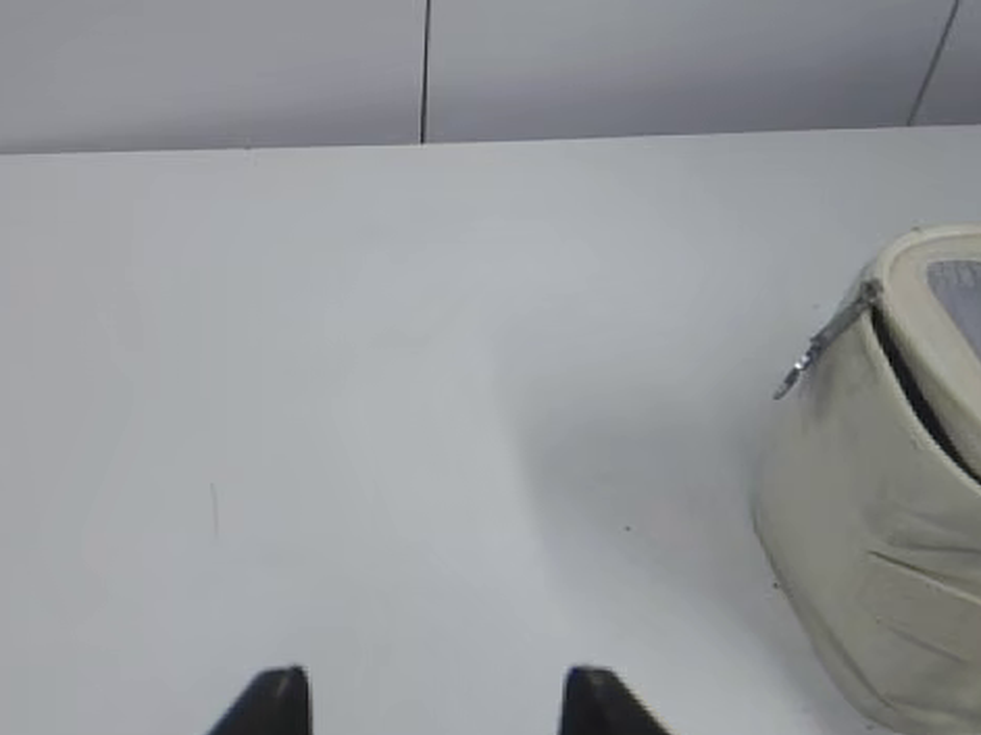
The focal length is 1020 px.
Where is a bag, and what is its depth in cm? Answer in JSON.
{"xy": [917, 504], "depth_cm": 34.2}
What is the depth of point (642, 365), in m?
0.540
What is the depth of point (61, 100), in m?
0.646
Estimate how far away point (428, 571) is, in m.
0.442
